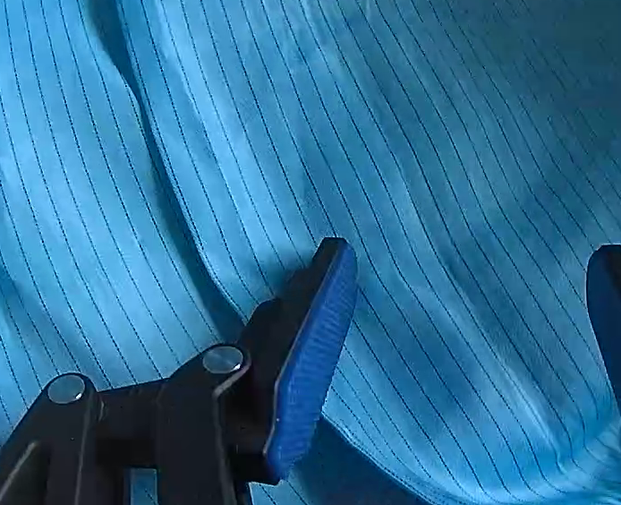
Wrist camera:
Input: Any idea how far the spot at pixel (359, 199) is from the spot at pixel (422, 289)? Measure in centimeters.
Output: Best guess: 2.7 cm.
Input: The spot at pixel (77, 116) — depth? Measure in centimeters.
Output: I'd say 12.2 cm.
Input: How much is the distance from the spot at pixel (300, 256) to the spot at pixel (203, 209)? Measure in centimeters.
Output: They're about 2.5 cm apart.
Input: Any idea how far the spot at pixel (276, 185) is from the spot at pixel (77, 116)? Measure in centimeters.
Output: They're about 5.2 cm apart.
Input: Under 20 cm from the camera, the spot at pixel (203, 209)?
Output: Yes
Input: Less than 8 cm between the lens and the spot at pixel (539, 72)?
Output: No
